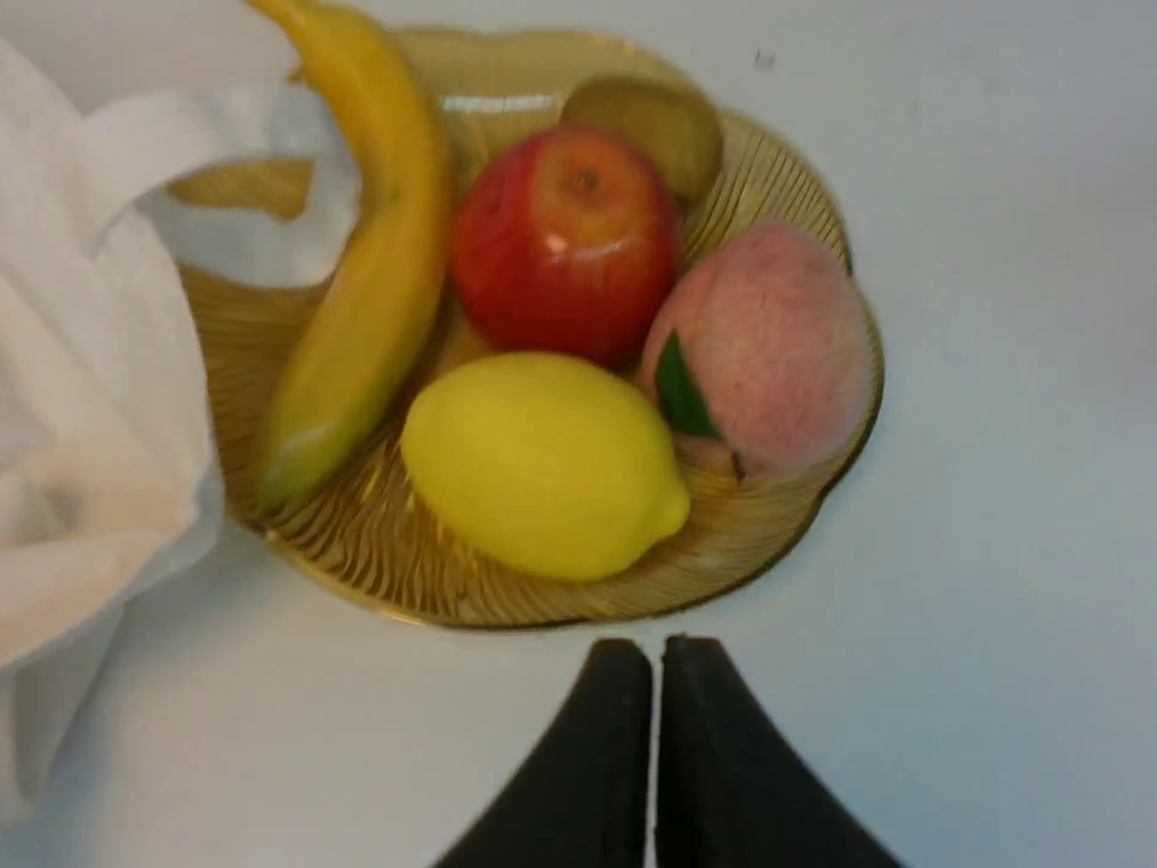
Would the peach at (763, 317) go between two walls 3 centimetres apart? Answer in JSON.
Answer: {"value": false}
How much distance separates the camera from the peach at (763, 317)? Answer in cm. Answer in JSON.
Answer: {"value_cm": 31.2}
